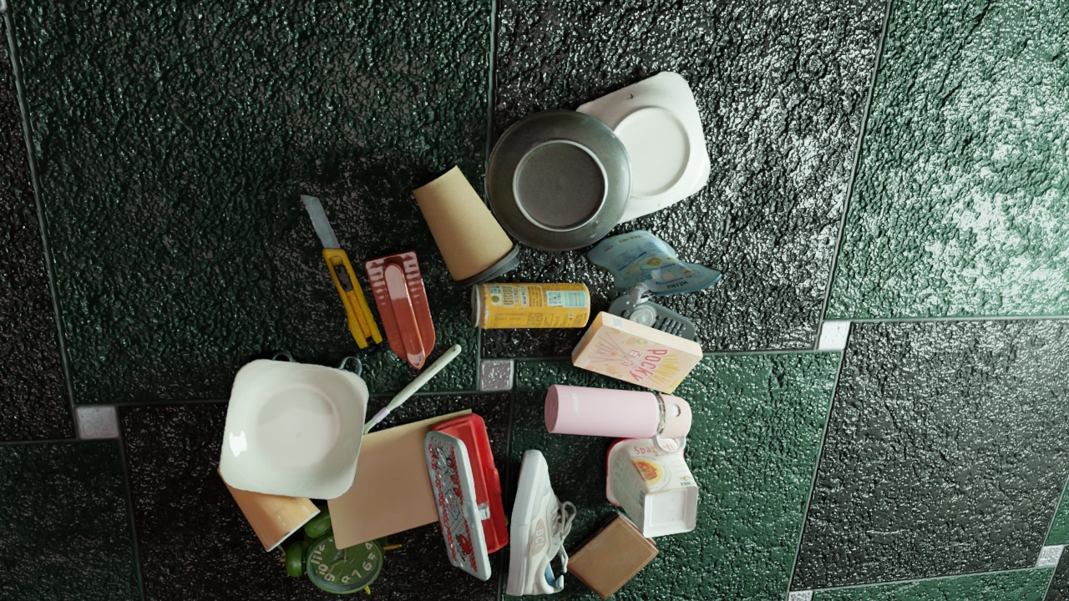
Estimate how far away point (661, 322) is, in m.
1.02
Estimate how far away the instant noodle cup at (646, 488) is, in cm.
107.9
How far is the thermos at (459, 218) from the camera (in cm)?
91.1
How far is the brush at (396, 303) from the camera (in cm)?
93.8
